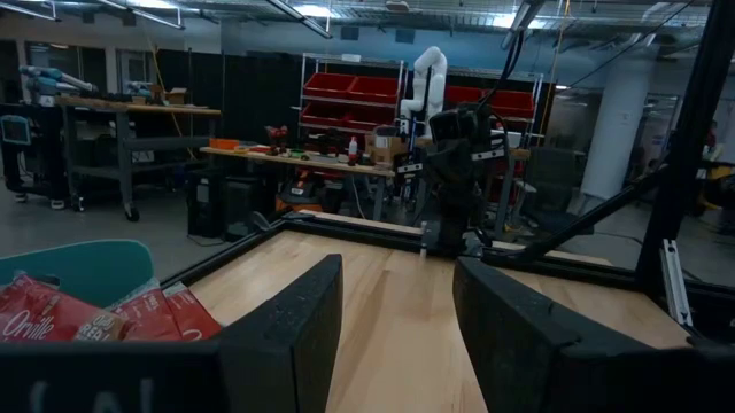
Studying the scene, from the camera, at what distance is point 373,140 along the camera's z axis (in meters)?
3.153

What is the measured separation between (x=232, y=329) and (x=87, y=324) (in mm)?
224

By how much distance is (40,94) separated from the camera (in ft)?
11.018

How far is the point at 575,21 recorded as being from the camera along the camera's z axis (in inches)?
175.51

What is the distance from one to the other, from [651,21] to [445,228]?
5247mm

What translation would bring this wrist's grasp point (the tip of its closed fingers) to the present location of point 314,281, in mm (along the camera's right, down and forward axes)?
(-23, -3, -25)

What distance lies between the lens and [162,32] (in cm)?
484.0

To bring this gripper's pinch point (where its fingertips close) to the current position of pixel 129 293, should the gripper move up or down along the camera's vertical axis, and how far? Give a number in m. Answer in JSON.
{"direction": "down", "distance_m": 0.062}

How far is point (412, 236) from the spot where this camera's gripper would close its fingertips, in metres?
0.734

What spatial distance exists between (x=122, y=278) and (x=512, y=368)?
0.394m

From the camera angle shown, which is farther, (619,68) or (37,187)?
(619,68)

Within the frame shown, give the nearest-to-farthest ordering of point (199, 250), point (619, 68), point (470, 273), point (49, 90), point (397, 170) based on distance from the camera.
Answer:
point (470, 273)
point (397, 170)
point (199, 250)
point (49, 90)
point (619, 68)

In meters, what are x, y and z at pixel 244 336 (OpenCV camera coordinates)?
(-0.021, 0.021, 0.061)

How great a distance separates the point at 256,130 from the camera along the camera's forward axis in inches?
165.35

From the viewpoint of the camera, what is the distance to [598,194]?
4.460 meters

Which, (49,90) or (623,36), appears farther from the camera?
(623,36)

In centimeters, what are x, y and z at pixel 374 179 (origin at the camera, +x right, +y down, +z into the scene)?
(4.3, -29.9, 360.5)

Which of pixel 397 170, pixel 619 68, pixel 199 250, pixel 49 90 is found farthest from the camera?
pixel 619 68

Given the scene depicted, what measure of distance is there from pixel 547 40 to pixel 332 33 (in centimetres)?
279.7

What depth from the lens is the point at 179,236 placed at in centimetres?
309.7

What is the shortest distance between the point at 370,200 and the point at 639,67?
3.743 metres

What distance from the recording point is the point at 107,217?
333.6cm

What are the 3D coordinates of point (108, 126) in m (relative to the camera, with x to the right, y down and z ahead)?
(-2.527, -0.809, 3.550)

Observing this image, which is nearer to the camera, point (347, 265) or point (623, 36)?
point (347, 265)

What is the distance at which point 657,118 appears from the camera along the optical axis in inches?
178.72

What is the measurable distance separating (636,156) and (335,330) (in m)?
5.628

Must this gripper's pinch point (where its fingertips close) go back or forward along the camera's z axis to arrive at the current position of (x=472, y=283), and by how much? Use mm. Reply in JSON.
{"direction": "back", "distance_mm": 20}
